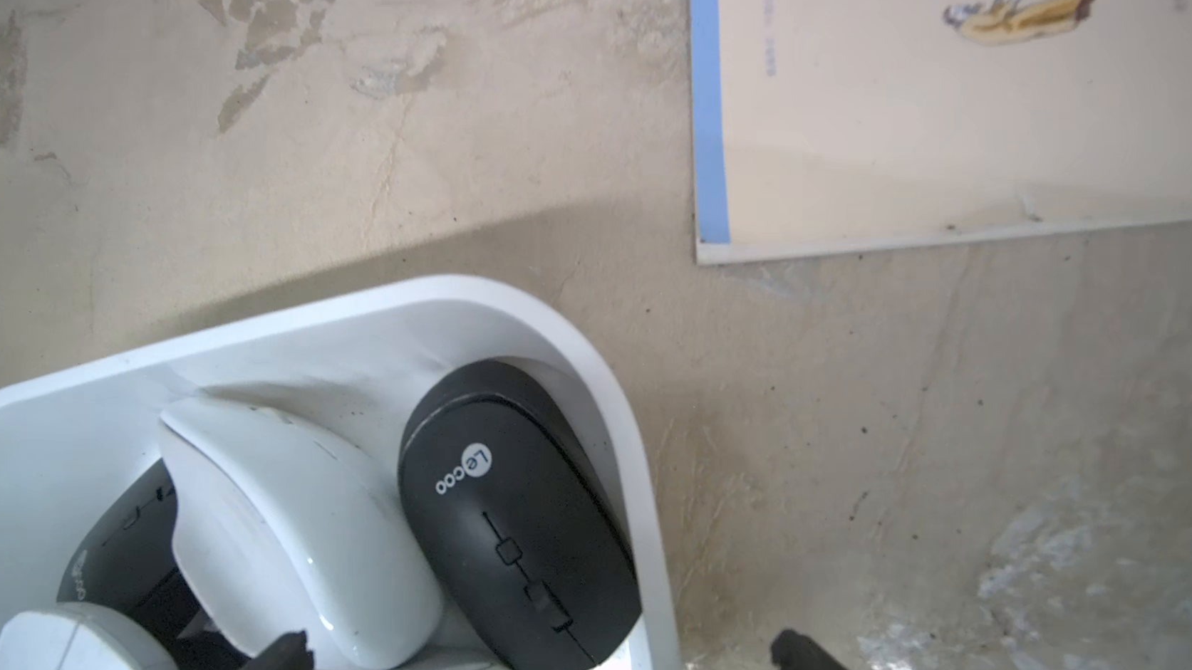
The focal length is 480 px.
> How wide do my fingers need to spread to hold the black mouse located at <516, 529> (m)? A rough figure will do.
Close to 0.06 m.
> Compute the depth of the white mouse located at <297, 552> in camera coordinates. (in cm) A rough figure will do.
Around 13 cm.
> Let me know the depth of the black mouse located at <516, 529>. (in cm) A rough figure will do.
The depth is 14 cm.
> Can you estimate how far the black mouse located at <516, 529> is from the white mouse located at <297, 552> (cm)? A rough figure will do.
My estimate is 6 cm.
